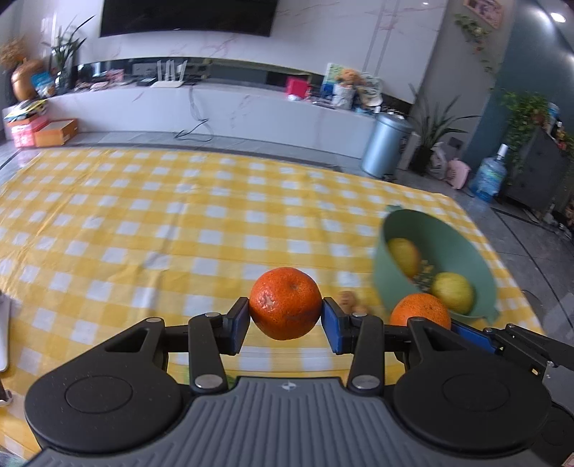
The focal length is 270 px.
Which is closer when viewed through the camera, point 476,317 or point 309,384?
point 309,384

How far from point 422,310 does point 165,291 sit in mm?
259

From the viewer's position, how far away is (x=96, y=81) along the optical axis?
1358mm

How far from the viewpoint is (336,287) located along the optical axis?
34.1 cm

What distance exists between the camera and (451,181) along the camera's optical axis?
197.4cm

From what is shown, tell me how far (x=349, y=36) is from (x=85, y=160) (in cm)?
179.5

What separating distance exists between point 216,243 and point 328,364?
21.1 cm

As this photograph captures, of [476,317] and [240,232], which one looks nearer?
[476,317]

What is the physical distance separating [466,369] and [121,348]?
0.109 meters

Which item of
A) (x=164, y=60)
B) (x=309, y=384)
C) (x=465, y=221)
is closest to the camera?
(x=309, y=384)

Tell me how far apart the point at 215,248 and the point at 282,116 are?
1465 mm

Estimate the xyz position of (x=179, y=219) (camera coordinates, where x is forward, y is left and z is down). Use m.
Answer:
(0.373, 0.160, -0.031)

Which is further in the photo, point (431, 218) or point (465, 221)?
point (465, 221)

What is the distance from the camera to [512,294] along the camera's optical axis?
0.411m

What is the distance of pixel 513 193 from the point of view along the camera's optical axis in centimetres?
205.1

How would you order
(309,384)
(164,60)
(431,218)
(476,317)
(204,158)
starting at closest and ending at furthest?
(309,384) → (476,317) → (431,218) → (204,158) → (164,60)

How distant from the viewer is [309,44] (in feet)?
4.778

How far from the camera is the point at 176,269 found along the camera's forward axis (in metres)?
0.306

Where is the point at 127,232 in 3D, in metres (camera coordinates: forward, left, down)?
(0.329, 0.226, -0.011)

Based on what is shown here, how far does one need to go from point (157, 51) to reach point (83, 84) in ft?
2.045

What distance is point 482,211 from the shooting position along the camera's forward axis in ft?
5.950

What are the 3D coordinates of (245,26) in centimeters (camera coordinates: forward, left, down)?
(126.9, 26.6, -133.7)

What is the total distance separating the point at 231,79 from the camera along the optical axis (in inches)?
63.36
